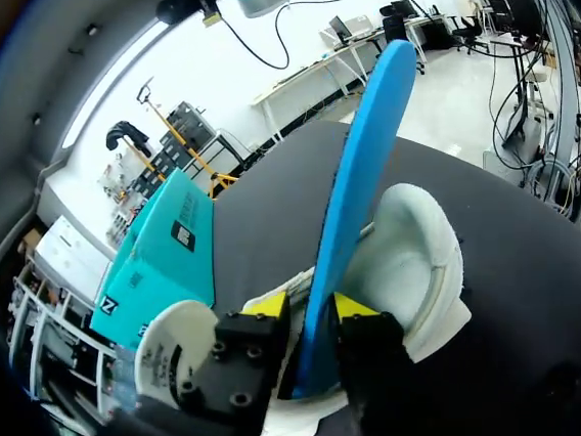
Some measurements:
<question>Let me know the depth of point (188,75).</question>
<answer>2.1m.</answer>
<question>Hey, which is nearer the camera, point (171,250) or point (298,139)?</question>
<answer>Point (171,250).</answer>
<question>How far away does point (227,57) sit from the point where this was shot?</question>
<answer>2.2m.</answer>
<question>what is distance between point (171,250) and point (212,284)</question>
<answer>0.1m.</answer>
